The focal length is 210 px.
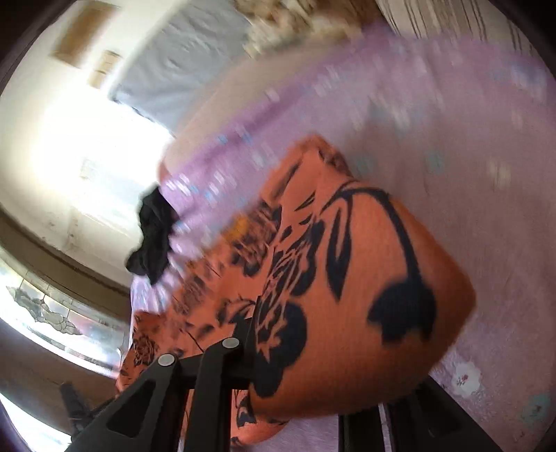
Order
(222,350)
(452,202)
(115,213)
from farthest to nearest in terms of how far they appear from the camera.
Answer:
(115,213) > (452,202) > (222,350)

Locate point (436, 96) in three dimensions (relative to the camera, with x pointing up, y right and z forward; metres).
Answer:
(0.166, 0.174, 0.148)

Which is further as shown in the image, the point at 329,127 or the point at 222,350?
the point at 329,127

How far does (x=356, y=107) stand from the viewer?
25.4 centimetres

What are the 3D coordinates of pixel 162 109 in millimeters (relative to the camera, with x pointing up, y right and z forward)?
(451, -397, 528)

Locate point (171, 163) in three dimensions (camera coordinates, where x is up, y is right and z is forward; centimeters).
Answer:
(24.5, -33.1, 55.0)

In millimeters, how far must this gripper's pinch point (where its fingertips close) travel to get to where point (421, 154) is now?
173

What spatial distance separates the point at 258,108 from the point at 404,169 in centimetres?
41.5

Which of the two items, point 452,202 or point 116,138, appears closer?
point 452,202

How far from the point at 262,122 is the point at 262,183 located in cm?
22.1

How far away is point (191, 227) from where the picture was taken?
517mm

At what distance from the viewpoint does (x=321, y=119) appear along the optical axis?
0.31 m

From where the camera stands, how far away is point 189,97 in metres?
0.52

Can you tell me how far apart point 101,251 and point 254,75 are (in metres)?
1.27

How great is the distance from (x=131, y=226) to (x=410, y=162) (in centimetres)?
168.9

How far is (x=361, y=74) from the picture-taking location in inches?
11.22

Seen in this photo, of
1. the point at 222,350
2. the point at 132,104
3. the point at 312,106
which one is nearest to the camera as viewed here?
the point at 222,350

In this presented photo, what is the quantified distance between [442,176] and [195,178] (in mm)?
577

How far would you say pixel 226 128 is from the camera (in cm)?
47.1

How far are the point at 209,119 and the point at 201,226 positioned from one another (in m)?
0.30

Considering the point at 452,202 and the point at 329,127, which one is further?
the point at 329,127

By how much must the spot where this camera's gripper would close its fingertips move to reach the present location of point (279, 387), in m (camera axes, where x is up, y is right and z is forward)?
(-0.005, -0.002, -0.077)

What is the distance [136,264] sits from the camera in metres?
0.59

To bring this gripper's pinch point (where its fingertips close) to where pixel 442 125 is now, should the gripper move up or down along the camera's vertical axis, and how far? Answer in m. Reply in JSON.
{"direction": "up", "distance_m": 0.151}

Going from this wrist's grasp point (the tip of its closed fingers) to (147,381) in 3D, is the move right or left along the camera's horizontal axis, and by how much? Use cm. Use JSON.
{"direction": "left", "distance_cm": 4.8}

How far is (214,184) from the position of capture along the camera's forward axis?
504mm

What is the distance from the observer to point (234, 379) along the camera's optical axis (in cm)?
6.4
